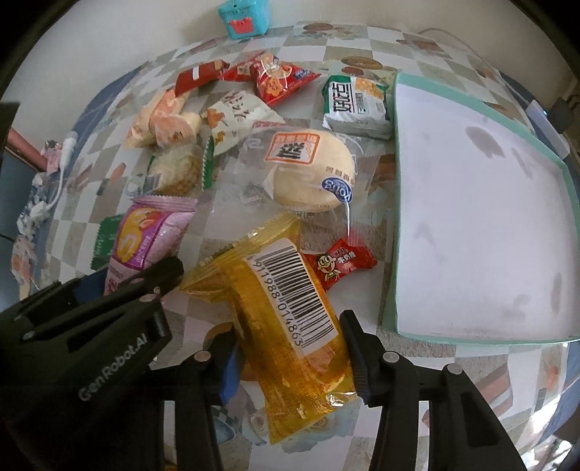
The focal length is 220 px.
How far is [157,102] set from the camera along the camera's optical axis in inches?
6.79

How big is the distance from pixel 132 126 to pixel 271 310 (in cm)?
25.1

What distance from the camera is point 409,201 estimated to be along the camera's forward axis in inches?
5.72

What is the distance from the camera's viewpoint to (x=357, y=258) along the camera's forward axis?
0.437 ft

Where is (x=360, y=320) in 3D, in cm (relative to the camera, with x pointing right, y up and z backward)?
(4.3, -4.2, -13.4)

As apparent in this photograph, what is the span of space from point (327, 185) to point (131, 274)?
12.0 cm

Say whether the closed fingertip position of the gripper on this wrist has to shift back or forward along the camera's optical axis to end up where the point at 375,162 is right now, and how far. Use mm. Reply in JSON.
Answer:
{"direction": "forward", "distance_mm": 29}

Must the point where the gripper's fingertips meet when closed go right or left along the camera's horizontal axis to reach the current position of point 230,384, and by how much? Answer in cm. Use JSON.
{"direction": "left", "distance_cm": 2.4}

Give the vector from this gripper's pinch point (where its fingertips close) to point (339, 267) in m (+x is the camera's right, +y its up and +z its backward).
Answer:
(0.026, 0.029, -0.001)

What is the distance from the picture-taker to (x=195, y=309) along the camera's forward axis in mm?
149

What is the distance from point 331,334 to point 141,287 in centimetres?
8.6

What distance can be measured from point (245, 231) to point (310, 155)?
72mm

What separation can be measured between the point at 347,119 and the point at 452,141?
0.110m

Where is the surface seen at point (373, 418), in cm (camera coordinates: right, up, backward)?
(5.3, -10.9, -11.3)

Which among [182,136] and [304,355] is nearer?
[304,355]

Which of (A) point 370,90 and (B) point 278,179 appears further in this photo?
(A) point 370,90

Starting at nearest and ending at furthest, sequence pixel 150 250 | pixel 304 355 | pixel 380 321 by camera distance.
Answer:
pixel 304 355 → pixel 150 250 → pixel 380 321

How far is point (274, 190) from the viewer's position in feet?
0.403

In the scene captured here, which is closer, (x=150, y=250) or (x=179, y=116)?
(x=150, y=250)

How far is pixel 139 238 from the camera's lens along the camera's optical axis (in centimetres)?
10.4

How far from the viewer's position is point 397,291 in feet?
0.347

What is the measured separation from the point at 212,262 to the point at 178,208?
0.040m

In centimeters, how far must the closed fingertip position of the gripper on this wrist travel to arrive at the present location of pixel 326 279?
2.9

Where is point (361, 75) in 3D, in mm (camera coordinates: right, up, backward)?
(78, 209, -188)

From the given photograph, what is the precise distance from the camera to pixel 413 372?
2.41 inches

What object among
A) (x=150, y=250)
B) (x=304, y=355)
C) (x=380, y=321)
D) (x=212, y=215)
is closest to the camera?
(x=304, y=355)

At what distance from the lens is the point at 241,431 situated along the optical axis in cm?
12.0
